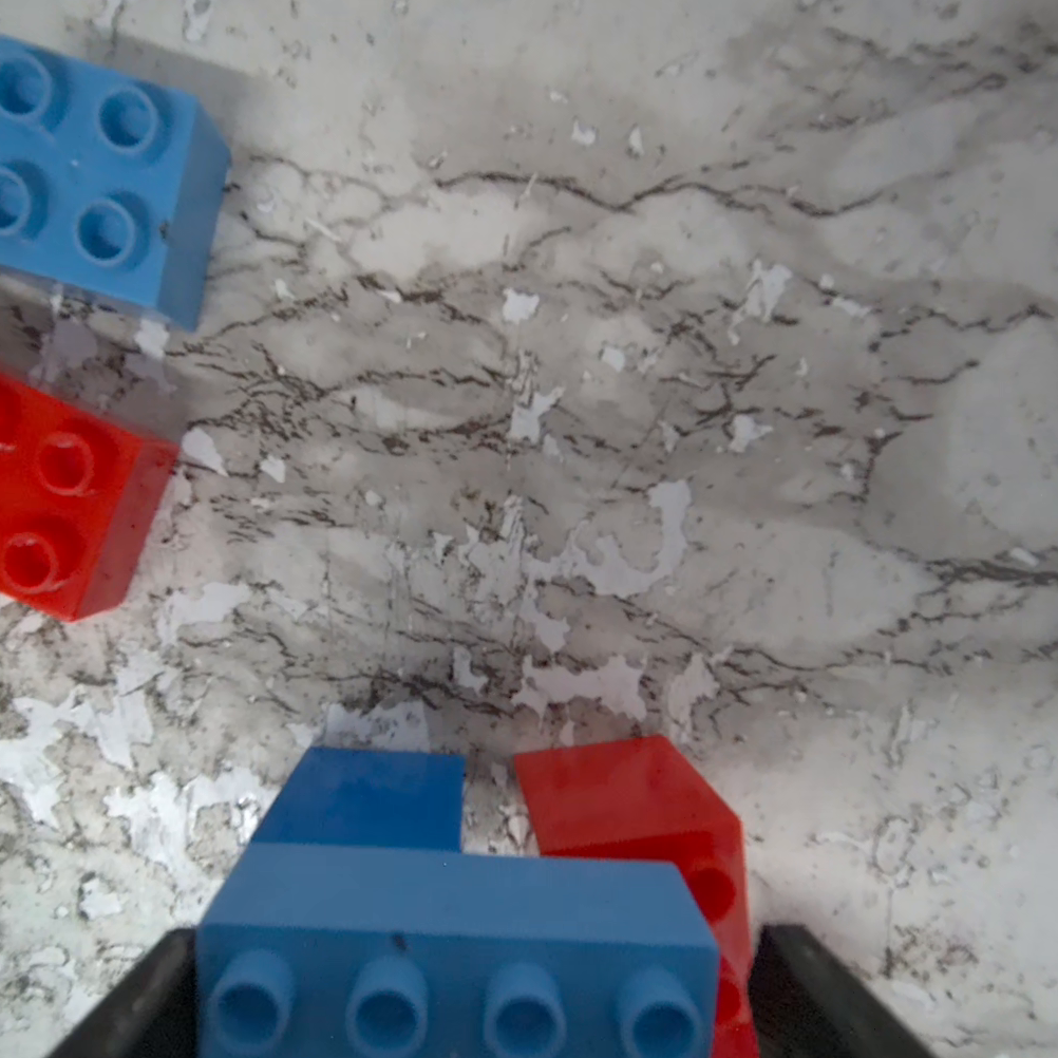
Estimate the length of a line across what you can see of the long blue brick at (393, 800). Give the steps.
Physical span: about 3.0 cm
Endpoints: (278, 795), (461, 803)
Span in the image = sqrt((461 - 278)^2 + (803 - 795)^2) = 183 px
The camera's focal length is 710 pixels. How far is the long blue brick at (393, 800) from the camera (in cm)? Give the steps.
Distance from the camera = focal length * physical span / span in the image = 710 * 3.0 / 183 = 11.6 cm
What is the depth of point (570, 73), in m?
0.13
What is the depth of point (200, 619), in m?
0.14
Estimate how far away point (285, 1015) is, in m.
0.07
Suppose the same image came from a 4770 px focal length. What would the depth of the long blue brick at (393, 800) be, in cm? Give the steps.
Distance from the camera = focal length * physical span / span in the image = 4770 * 3.0 / 183 = 78.2 cm
